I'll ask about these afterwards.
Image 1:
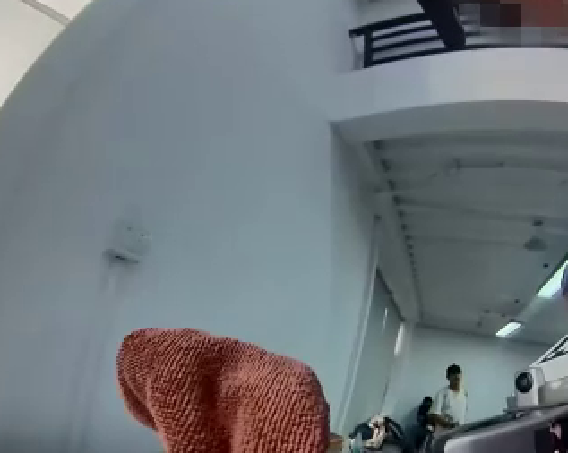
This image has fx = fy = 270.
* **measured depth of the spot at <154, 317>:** 24 inches
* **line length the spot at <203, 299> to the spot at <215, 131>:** 21 inches
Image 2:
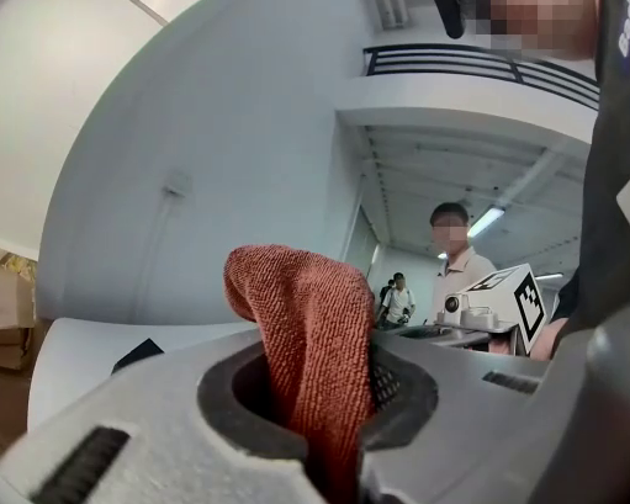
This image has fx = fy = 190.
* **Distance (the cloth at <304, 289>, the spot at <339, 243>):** 77 inches
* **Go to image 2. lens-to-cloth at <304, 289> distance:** 3 inches
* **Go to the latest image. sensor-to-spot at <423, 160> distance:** 68 inches
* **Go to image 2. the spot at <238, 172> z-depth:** 30 inches
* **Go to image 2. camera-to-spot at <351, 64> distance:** 51 inches
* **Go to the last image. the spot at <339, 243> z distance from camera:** 80 inches
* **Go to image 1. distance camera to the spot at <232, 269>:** 34 inches
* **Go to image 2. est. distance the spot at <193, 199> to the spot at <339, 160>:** 52 inches
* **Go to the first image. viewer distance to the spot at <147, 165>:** 25 inches
